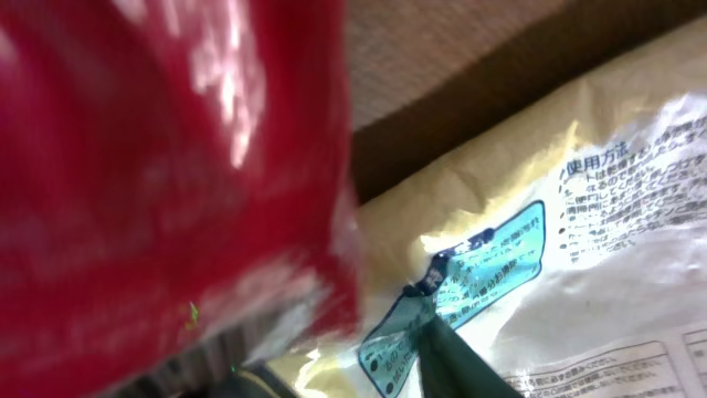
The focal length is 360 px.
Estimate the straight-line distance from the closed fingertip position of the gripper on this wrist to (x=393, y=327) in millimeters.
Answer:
12

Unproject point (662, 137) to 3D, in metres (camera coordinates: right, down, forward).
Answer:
(0.080, -0.015, 0.091)

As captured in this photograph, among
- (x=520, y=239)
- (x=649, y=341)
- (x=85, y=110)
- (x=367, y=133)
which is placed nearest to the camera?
(x=85, y=110)

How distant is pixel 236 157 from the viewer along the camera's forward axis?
0.218 feet

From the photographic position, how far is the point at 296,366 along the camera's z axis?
92 millimetres

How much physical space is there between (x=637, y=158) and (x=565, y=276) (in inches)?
1.75

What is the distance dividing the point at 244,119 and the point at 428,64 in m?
0.039

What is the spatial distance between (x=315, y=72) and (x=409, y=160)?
0.108ft

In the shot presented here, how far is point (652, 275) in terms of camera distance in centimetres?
12.9

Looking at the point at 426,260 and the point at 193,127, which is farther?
the point at 426,260

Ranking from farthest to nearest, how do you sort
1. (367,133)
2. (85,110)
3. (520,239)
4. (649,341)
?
(649,341) → (520,239) → (367,133) → (85,110)

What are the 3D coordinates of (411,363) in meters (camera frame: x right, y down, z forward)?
(0.017, 0.047, 0.100)

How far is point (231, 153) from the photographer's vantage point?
2.59 inches

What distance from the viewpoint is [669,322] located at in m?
0.141

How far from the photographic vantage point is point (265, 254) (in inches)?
3.05

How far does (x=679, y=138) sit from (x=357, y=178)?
3.37 inches

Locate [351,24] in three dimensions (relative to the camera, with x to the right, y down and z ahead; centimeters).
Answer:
(0.0, -3.0, 6.3)

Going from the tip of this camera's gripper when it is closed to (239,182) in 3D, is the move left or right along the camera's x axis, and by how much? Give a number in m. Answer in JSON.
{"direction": "left", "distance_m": 0.021}

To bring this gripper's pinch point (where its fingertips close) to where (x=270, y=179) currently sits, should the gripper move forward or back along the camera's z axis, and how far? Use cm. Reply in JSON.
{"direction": "back", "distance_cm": 2.4}

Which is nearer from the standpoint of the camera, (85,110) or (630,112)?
(85,110)

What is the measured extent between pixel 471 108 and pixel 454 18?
2.4 centimetres

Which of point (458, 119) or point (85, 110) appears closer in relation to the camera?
point (85, 110)

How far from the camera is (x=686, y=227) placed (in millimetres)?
117

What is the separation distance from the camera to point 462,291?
0.327 ft

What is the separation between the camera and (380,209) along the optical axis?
0.286 ft

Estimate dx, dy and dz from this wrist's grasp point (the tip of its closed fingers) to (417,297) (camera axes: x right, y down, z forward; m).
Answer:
(0.017, -0.009, -0.003)

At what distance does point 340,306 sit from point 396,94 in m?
0.051
